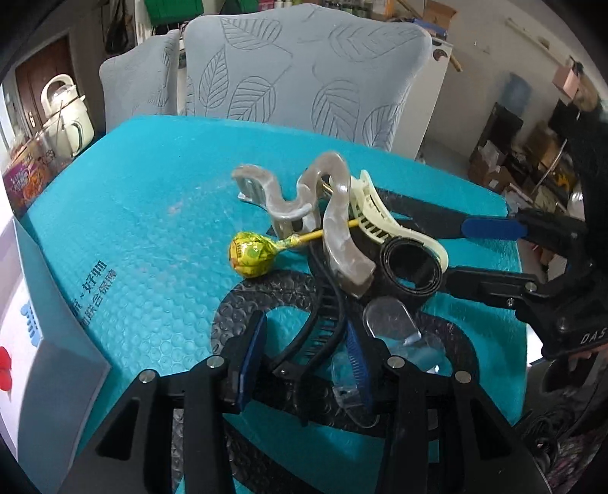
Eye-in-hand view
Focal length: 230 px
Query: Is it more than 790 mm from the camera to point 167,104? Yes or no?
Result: no
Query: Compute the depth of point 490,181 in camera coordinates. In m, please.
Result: It's 1.355 m away.
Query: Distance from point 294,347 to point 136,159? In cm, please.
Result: Approximately 27.4 cm.
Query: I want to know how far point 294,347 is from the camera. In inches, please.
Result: Looks like 4.5 in.
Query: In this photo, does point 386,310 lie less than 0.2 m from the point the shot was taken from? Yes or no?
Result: yes
